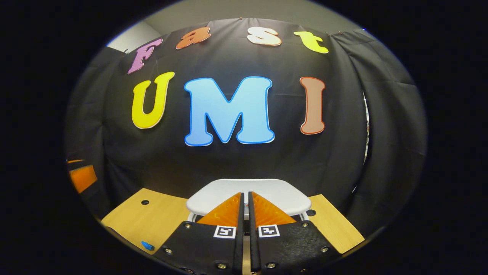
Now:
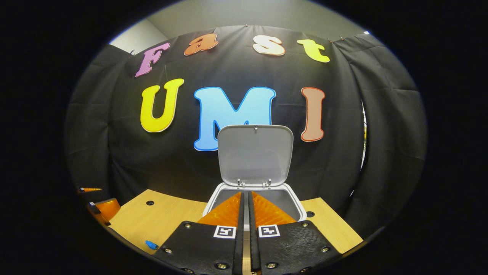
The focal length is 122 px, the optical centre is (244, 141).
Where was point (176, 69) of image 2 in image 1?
[167, 63]
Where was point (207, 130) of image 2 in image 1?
[199, 124]
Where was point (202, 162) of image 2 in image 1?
[195, 158]
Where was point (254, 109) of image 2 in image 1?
[249, 99]
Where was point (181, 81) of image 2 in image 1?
[172, 74]
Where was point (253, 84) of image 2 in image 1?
[248, 74]
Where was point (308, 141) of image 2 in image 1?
[308, 133]
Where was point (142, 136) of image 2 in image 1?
[134, 133]
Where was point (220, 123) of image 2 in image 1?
[212, 116]
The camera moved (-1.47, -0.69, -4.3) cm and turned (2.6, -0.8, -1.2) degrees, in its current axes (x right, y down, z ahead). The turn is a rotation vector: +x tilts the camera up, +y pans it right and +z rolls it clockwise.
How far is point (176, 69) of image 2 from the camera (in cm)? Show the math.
Match in image 1: (167, 63)
Lens distortion: too large to triangulate
Depth ≈ 48.2 cm
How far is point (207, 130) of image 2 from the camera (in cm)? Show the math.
Match in image 1: (199, 124)
Lens distortion: small
Corrected for the turn = (199, 124) rotated by (-2.6, 0.8, 1.2) degrees = (201, 129)
Disparity in x = 201 - 207 = -6 px, too small to triangulate
Depth ≈ 48.0 cm
